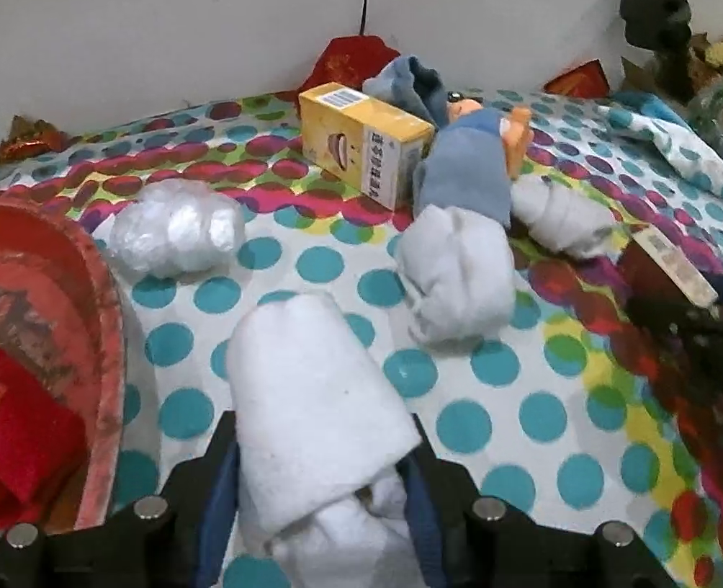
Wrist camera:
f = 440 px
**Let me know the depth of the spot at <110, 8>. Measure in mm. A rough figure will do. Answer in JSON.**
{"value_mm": 260}

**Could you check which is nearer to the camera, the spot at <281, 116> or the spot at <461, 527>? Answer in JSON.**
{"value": "spot at <461, 527>"}

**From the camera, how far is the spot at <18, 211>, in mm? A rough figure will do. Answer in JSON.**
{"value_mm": 200}

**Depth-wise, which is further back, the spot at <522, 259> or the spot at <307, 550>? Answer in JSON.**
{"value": "spot at <522, 259>"}

